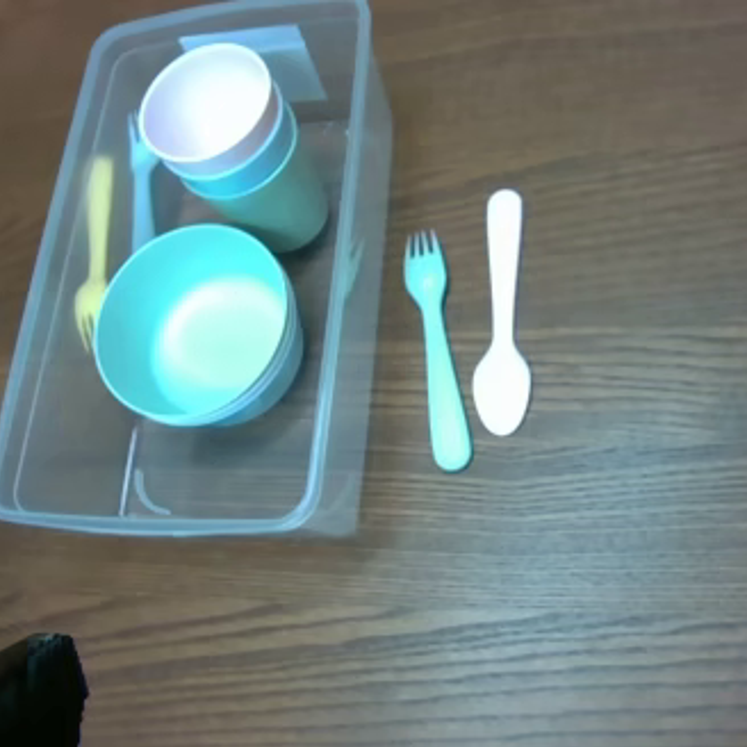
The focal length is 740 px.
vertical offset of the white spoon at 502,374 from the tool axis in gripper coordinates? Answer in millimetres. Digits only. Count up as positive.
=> -90
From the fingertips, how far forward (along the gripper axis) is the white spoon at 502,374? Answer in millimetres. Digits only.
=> 328
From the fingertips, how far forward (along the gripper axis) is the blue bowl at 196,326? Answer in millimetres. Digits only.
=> 379
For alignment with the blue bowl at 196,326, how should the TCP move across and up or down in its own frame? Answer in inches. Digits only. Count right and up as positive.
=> [-5.8, -3.1]
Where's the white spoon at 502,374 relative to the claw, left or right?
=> right
